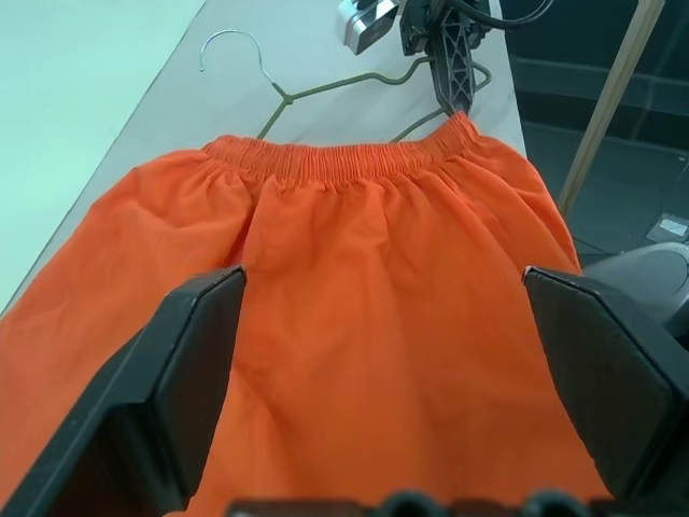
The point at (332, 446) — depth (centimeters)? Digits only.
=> 22.9
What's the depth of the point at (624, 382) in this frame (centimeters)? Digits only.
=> 6.9
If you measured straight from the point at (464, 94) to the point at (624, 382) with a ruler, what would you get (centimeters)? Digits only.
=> 31.5
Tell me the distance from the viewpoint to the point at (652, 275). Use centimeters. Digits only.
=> 35.3
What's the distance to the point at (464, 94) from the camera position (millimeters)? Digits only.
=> 341
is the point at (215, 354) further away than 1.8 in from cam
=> Yes
